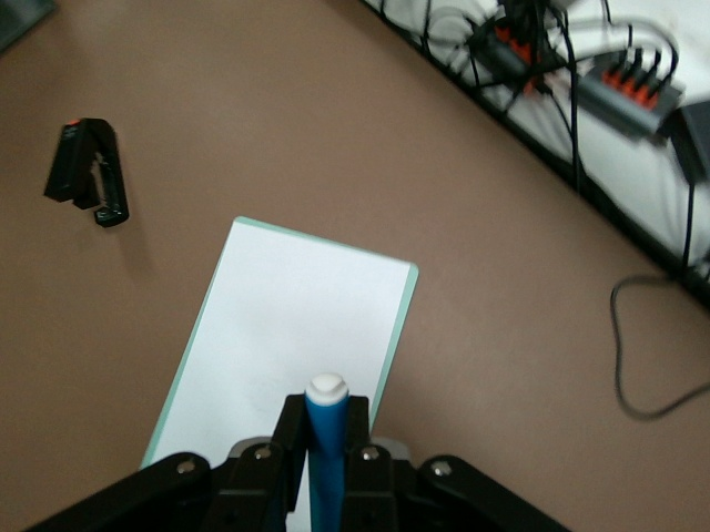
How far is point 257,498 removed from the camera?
0.094 m

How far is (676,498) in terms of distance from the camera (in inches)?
14.96

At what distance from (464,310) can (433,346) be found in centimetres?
4.9

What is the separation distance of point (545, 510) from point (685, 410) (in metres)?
0.159

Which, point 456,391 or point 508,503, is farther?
point 456,391

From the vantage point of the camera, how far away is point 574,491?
392 mm

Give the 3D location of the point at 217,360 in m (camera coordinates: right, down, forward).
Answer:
(-0.152, 0.101, 0.467)

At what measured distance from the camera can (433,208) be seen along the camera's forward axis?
470 mm

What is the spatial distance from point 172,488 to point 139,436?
430 millimetres

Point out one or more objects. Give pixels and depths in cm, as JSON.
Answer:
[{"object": "blue marker", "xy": [325, 454], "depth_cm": 15.0}]

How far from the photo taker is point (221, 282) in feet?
1.595

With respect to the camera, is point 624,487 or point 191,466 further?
point 624,487

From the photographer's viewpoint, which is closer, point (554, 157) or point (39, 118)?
point (554, 157)

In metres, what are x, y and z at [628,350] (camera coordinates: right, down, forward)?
(0.262, 0.080, 0.412)

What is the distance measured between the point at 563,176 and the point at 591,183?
0.096 feet

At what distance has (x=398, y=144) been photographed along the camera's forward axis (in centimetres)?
49.2

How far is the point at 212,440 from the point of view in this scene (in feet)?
1.472

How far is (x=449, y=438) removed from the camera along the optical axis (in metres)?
0.418
